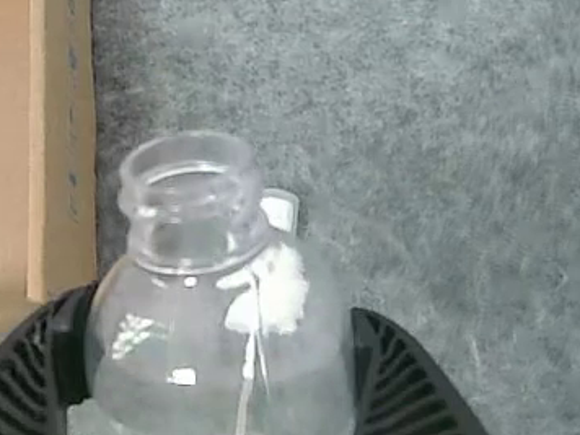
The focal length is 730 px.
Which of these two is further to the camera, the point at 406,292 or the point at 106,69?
the point at 106,69

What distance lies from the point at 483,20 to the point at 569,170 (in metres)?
0.070

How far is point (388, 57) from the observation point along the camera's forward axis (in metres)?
0.294

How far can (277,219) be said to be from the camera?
0.855 feet

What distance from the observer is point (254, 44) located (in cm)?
30.1

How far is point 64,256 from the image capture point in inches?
9.12

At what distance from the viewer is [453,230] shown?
0.878 ft

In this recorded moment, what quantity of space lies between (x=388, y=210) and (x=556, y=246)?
0.192 feet

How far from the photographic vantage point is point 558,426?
243 mm

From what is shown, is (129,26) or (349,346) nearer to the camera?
(349,346)

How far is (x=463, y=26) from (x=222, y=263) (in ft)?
0.692

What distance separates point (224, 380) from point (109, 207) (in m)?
0.178

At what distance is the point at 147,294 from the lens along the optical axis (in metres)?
0.119

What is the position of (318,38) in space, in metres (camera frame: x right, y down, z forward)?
(0.012, -0.073, 0.299)

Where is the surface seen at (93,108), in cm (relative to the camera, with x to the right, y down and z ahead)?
(-7.8, -4.4, 28.9)

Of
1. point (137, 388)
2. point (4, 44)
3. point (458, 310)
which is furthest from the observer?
point (4, 44)

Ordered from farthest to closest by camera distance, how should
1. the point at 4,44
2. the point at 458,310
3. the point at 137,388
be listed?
1. the point at 4,44
2. the point at 458,310
3. the point at 137,388

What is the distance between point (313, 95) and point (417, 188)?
0.183 ft

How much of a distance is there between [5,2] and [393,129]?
0.175 metres

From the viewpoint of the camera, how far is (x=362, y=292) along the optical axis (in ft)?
0.862

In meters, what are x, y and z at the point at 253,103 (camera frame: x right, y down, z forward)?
(-0.015, -0.046, 0.292)

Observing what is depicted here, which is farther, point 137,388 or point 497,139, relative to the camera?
point 497,139

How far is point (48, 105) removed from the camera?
0.236m
